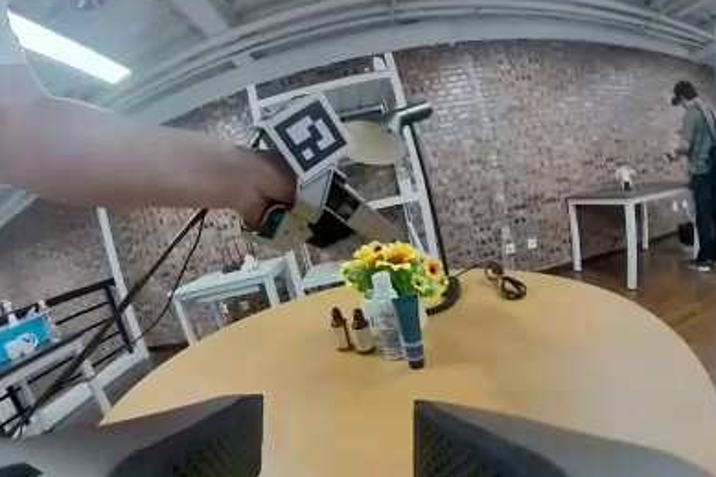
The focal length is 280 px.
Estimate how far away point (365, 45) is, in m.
2.177
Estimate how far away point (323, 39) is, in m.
2.189
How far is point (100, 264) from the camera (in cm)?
272.8
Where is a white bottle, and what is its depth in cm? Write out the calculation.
Pixel: (383, 317)
Opposite edges: (377, 273), (391, 359)
Span in pixels = sqrt((391 - 377)^2 + (359 - 273)^2) = 87 px
Actual span ≈ 14.2 cm
Depth = focal length * actual span / span in pixels = 280 * 14.2 / 87 = 45.7 cm
